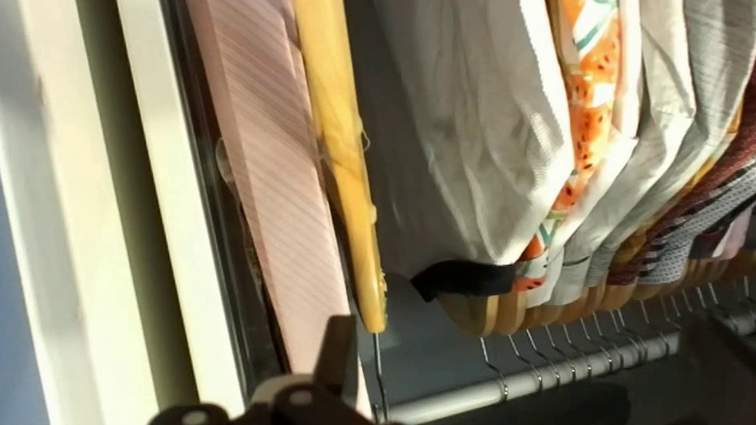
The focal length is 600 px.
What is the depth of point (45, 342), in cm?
16.3
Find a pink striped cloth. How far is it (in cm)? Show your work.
Position in the image: (272, 171)
Opposite edges: (233, 172), (317, 150)
Apparent size = √((317 - 233)² + (172 - 150)²) = 87 px
Real size ≈ 4.3 cm
Depth = focal length · real size / apparent size = 600 · 4.3 / 87 = 29.7 cm
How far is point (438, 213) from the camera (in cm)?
59.0
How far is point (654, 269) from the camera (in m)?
0.612
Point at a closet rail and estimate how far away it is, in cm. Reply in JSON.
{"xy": [450, 401], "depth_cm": 60.3}
